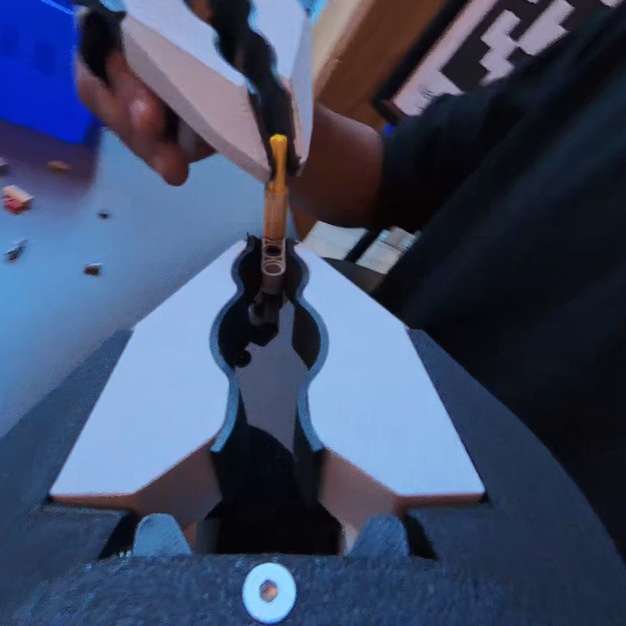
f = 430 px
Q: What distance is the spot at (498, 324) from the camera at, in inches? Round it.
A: 11 inches
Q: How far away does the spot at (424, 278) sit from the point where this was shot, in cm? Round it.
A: 35 centimeters
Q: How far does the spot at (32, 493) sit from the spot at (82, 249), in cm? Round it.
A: 26 centimeters
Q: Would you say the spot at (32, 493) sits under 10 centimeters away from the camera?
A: yes
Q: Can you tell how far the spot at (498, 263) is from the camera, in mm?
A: 289 millimeters
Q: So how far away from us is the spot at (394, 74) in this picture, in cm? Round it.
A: 61 centimeters
